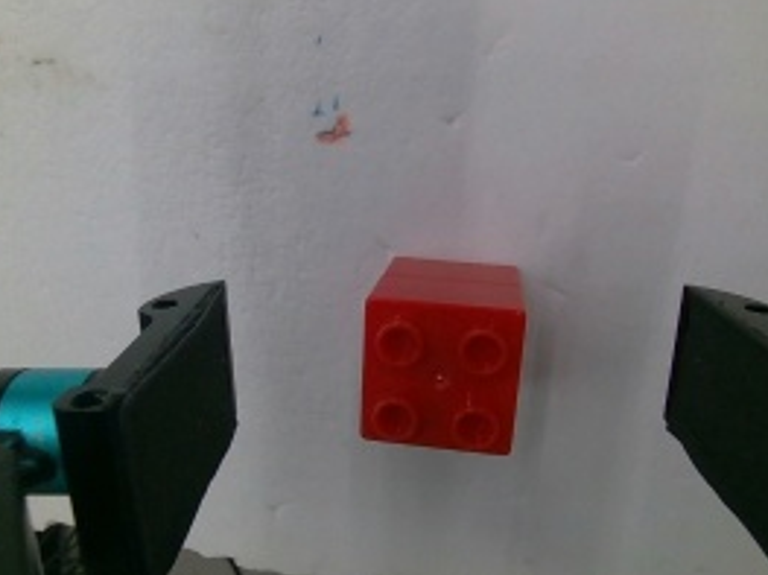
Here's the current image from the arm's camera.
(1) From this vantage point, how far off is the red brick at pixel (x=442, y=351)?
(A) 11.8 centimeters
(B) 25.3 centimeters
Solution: A
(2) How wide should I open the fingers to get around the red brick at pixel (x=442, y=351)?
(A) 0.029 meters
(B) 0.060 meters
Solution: A
